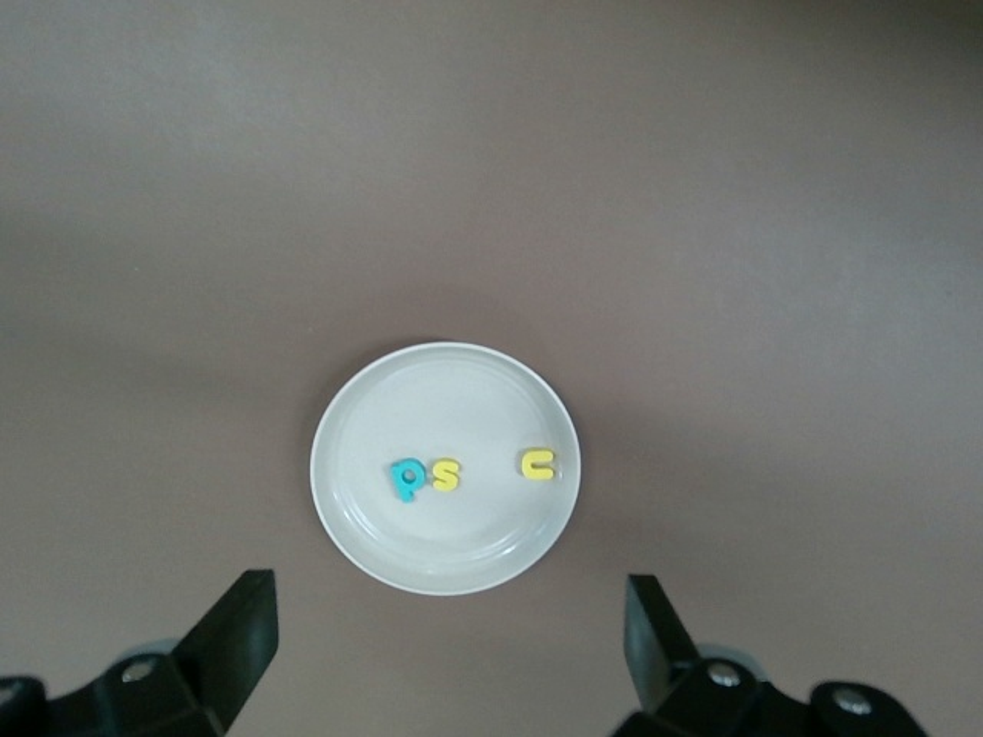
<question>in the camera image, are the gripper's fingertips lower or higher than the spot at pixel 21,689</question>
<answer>higher</answer>
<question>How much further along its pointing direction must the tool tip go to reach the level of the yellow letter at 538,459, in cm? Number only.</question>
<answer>28.6</answer>
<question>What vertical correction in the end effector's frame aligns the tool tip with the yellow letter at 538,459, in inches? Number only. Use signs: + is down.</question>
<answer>1.6</answer>
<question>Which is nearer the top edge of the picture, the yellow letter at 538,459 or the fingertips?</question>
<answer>the yellow letter at 538,459</answer>
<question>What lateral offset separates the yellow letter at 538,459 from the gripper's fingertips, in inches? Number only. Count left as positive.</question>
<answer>-1.8</answer>
